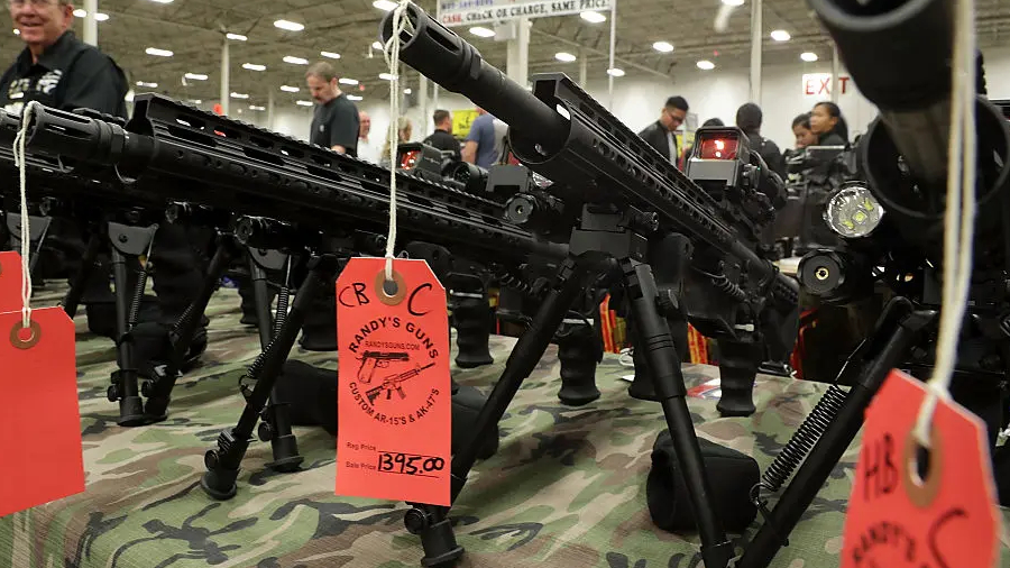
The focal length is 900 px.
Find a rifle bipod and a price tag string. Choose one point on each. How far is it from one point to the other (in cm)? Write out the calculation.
Rifle bipod: pixel (265, 383), depth ≈ 56.2 cm
Price tag string: pixel (957, 107), depth ≈ 22.4 cm
Gap across the image ≈ 28.1 cm
Depth gap = 56.2 − 22.4 = 33.8 cm
Distance = √(gap across the image² + depth gap²) = √(28.1² + 33.8²) = 44.0 cm
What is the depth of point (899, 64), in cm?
23.4
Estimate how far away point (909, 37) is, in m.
0.226
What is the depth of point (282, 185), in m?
0.555
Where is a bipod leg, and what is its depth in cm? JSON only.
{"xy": [490, 417], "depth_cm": 50.6}
